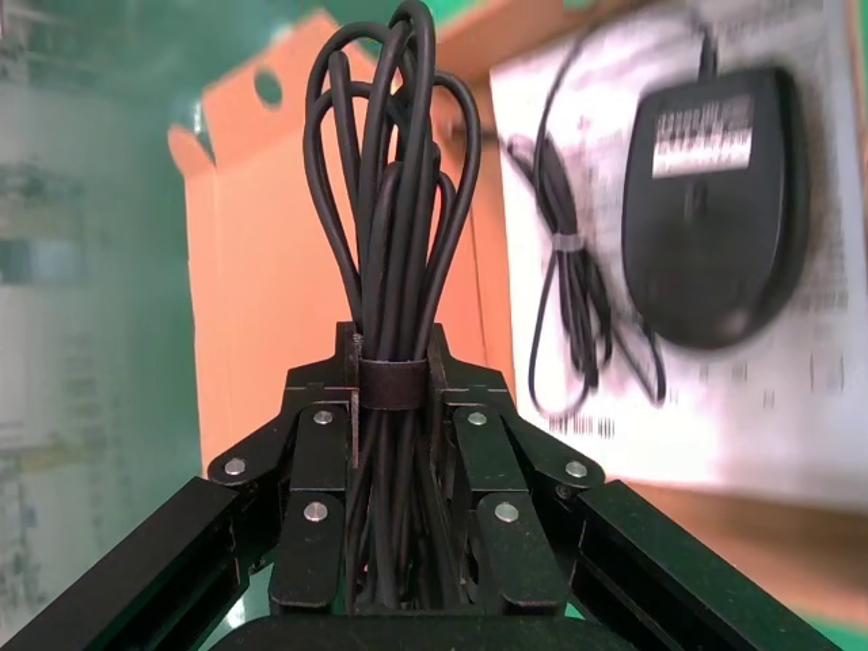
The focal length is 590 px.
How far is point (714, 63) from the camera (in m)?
0.227
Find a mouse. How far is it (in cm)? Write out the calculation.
Position in the image: (711, 204)
Edge pixels: (716, 77), (716, 349)
Span in the image = 349 - 77 = 272 px
Real span: about 10.3 cm
Distance = focal length * real span / span in the image = 590 * 10.3 / 272 = 22.3 cm
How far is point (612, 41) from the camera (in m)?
0.257
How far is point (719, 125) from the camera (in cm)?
22.0
